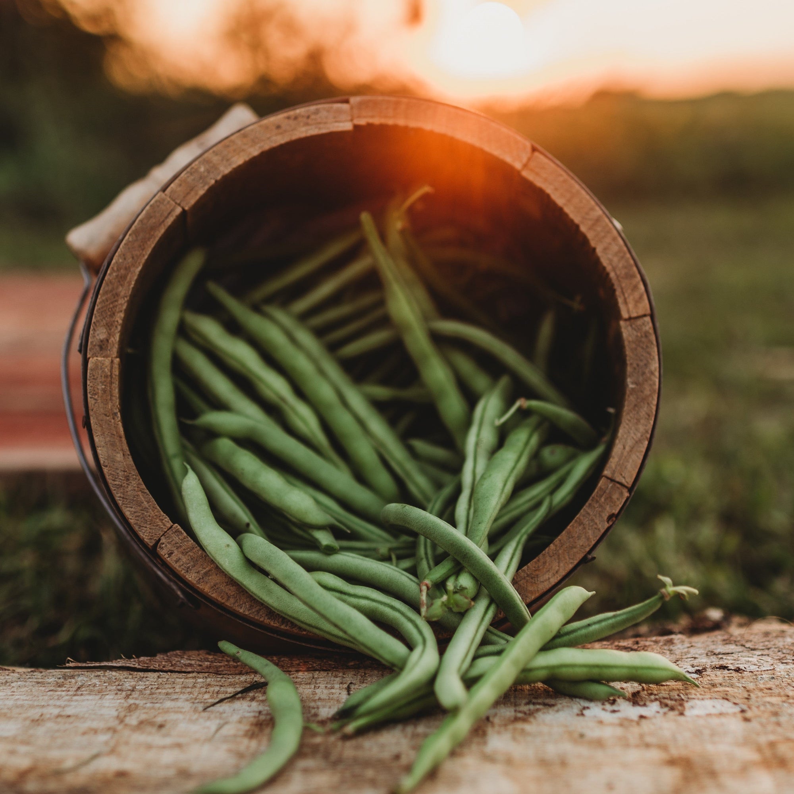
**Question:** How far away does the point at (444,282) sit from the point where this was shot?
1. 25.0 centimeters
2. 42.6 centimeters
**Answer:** 2

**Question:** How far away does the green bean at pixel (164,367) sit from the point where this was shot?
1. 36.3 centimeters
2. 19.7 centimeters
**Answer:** 1

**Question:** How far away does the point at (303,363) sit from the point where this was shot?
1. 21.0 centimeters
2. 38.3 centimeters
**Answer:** 2

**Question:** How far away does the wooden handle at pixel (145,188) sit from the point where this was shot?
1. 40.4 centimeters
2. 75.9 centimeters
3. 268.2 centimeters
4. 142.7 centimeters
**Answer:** 1

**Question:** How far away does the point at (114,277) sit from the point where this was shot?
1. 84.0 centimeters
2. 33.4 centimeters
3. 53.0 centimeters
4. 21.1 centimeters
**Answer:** 2

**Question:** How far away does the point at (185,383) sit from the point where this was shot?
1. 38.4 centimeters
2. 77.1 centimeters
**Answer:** 1

